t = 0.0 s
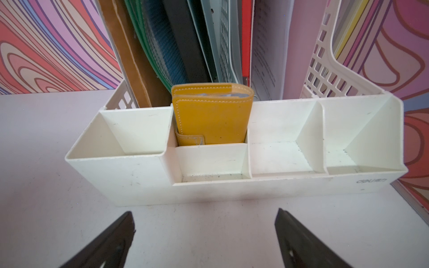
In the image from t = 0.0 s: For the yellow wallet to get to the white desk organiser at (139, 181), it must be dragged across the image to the left.
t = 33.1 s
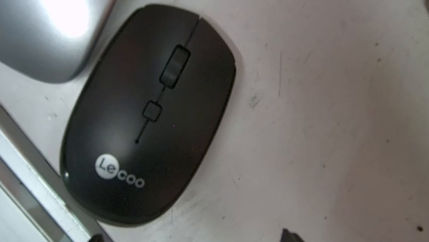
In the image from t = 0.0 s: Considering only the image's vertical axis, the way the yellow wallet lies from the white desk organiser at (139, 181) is up.
